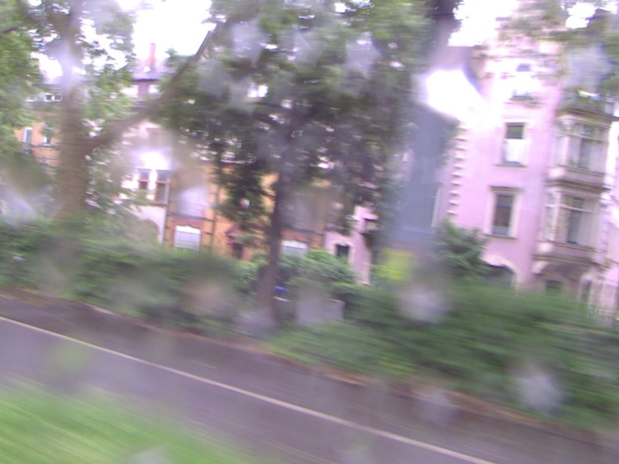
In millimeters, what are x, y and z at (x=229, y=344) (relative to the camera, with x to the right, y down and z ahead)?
(-1131, 1521, 7881)

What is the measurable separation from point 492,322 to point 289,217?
18.9 metres

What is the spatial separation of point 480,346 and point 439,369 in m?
0.56

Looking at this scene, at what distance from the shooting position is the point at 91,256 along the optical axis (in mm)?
9258

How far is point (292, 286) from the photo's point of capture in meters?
27.6

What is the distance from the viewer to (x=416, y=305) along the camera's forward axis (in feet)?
21.4

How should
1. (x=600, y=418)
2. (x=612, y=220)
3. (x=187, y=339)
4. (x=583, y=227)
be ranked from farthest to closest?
(x=612, y=220) > (x=583, y=227) > (x=187, y=339) > (x=600, y=418)

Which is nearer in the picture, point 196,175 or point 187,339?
point 187,339

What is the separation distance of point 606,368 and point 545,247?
2558 centimetres

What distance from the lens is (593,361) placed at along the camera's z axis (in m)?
5.44

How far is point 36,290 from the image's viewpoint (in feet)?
31.1

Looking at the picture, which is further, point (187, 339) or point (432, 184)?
point (187, 339)

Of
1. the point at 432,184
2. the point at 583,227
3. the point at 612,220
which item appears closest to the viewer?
the point at 432,184

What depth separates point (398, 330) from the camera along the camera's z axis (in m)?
6.52

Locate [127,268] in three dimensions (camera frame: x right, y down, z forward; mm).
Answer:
(-2776, 537, 8489)

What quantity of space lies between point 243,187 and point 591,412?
18.9m

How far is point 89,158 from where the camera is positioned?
409 inches

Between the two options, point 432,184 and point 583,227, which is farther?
point 583,227

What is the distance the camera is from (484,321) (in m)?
6.03

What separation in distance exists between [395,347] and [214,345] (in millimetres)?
2457

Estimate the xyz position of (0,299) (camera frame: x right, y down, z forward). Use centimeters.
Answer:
(-482, 101, 854)

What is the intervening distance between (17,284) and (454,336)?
7.58m

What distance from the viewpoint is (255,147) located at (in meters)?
20.3
